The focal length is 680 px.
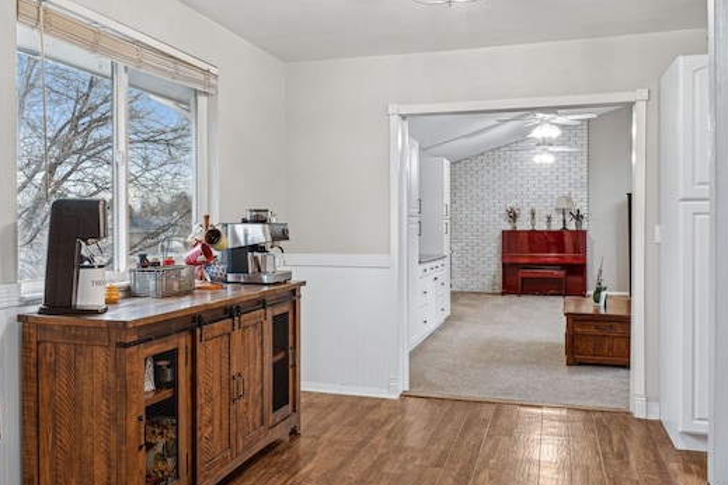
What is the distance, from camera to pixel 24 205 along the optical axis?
2.69 m

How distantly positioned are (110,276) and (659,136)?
10.7ft

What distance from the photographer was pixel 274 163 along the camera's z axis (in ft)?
15.9

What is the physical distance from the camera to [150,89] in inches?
138

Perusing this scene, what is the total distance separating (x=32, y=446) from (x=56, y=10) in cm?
173

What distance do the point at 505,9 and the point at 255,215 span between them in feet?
5.93

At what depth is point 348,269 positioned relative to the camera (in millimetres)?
4855

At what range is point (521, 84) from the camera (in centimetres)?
452

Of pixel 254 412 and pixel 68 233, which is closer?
pixel 68 233

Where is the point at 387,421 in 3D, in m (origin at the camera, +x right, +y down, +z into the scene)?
(0.15, 1.10, 4.17)

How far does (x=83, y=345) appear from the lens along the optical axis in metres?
2.36

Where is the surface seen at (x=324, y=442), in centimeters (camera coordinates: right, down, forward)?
(-22, 111, 375)

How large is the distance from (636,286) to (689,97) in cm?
123

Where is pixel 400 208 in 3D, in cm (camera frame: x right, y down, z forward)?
(26, -24, 483)

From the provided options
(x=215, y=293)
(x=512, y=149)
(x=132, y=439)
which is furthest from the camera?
(x=512, y=149)

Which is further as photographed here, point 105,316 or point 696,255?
point 696,255

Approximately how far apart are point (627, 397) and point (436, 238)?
14.5ft

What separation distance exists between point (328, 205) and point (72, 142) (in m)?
2.23

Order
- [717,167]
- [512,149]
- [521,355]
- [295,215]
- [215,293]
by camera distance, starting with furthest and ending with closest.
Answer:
[512,149]
[521,355]
[295,215]
[215,293]
[717,167]

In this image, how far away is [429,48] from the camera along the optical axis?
4578 mm

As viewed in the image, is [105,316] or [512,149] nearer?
[105,316]

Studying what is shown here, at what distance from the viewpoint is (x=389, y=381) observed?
4.76 meters

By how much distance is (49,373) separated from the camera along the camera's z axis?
2.42 meters
